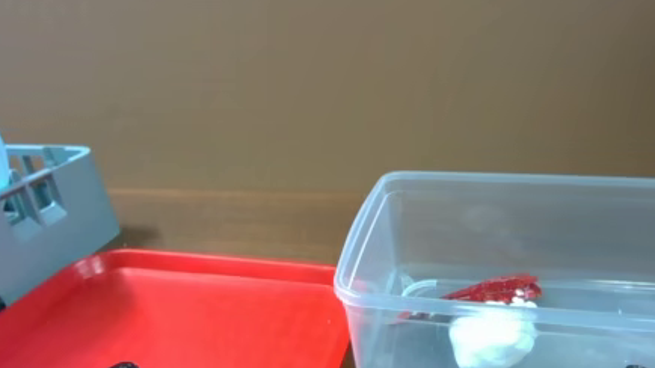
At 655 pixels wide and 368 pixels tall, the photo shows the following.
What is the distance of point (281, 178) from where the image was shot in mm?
669

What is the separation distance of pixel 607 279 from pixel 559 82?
24.5 centimetres

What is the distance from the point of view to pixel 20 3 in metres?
0.663

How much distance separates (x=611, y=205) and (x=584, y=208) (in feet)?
0.067

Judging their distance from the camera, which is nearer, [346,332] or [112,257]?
[346,332]

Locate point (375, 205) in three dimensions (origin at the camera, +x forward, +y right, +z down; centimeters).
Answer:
(36.4, 3.6, 1.7)

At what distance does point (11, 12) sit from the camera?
0.671 m

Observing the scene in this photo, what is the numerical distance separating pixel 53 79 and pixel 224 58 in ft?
0.811

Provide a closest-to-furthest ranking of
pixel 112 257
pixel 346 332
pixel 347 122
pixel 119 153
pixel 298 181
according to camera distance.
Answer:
pixel 346 332 < pixel 112 257 < pixel 347 122 < pixel 298 181 < pixel 119 153

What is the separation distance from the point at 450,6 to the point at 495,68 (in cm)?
8.5

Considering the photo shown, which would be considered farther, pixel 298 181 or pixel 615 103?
pixel 298 181

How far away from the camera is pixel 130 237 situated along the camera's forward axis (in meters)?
0.582

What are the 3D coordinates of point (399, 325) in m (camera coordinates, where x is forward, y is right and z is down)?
(0.257, 0.039, 0.076)

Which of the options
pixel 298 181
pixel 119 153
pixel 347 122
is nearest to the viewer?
pixel 347 122

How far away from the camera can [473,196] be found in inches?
15.53

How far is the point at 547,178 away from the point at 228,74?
41.1 centimetres

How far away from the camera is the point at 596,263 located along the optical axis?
0.389m

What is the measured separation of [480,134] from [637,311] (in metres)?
0.279

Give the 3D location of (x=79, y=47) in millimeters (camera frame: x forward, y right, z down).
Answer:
(667, -313, -173)

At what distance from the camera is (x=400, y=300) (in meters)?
0.253

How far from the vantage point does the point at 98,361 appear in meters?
0.384

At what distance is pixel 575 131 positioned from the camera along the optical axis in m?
0.550

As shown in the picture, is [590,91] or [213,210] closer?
[590,91]
